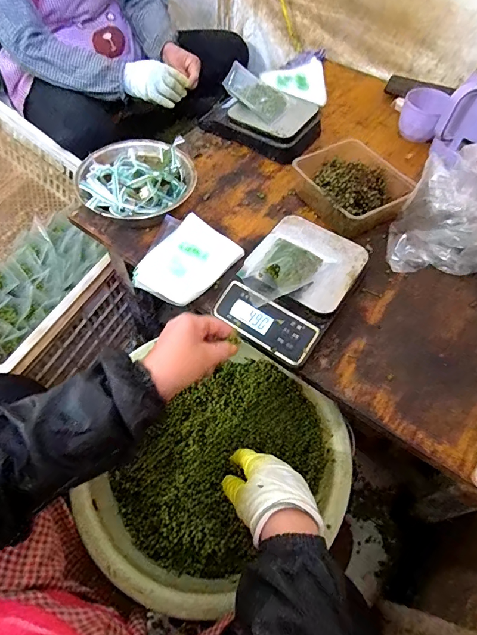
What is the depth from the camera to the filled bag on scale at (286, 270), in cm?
51.3
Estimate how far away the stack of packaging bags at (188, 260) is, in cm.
58.8
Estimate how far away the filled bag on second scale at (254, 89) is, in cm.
75.1
